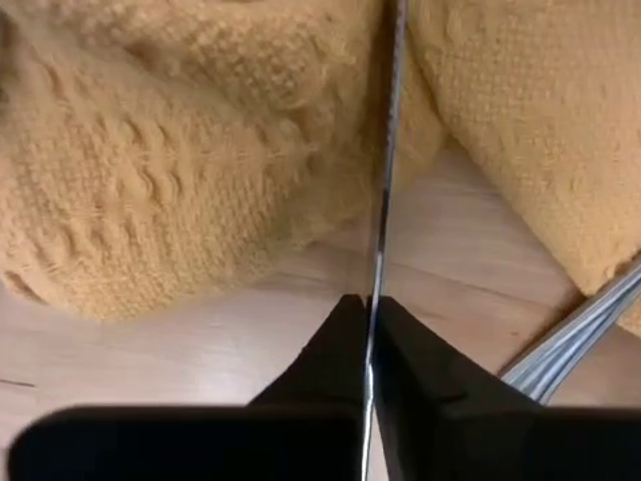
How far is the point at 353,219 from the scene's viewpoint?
110 mm

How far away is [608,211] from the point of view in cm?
10.3

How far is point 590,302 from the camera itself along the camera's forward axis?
12.0cm

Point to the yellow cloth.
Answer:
(170, 147)

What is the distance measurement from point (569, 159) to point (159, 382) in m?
0.128

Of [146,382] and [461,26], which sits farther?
[146,382]

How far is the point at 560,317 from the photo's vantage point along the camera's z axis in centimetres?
12.4

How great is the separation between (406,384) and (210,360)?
0.074 m

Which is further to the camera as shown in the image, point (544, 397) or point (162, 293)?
point (544, 397)

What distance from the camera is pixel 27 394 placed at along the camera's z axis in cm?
13.4

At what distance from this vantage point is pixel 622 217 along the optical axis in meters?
0.104

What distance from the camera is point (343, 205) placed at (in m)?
0.103

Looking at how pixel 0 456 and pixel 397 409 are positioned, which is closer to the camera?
pixel 397 409

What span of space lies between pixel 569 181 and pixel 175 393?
0.125m

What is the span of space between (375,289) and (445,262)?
0.82 inches

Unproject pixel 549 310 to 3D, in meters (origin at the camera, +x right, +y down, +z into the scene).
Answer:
(0.066, 0.020, 0.124)

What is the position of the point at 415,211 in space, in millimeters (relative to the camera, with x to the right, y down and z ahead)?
(24, -7, 111)

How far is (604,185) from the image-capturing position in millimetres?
100

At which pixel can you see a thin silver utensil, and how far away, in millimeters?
(387, 159), 101 millimeters
